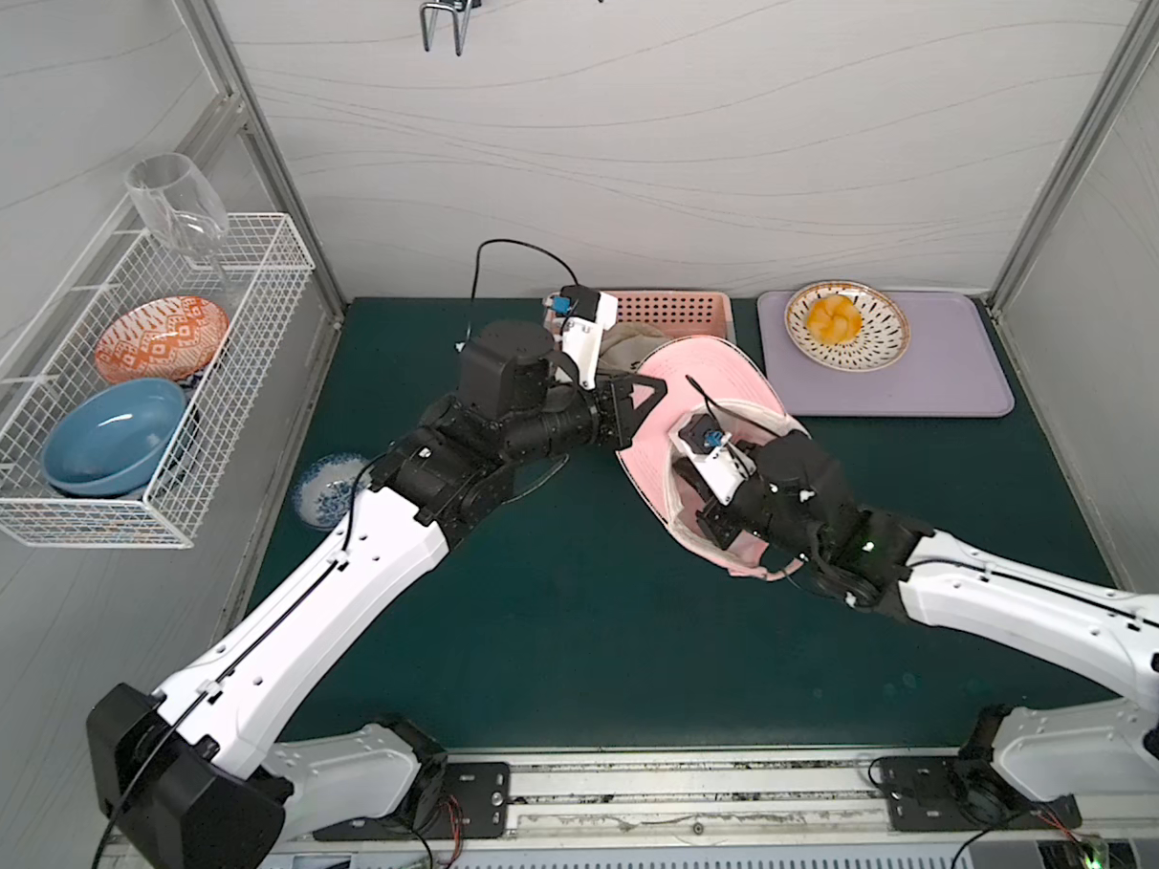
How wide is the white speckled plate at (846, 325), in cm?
20.1
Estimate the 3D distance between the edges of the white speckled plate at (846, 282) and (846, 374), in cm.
17.5
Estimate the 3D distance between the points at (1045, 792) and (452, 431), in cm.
60.1
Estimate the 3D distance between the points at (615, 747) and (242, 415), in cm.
54.0
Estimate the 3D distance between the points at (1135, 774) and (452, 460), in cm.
55.3
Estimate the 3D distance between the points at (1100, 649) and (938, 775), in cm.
40.4
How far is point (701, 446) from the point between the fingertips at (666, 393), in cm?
7.1
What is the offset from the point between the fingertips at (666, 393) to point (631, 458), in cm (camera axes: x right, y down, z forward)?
-3.5, 6.2, -2.6
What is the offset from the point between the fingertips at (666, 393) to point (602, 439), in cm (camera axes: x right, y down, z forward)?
-6.0, 3.8, -7.2
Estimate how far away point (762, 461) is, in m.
0.616
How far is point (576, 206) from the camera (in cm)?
112.1
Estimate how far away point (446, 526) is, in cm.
48.9
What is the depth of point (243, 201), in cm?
99.3
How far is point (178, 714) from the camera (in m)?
0.395
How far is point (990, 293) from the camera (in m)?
1.268
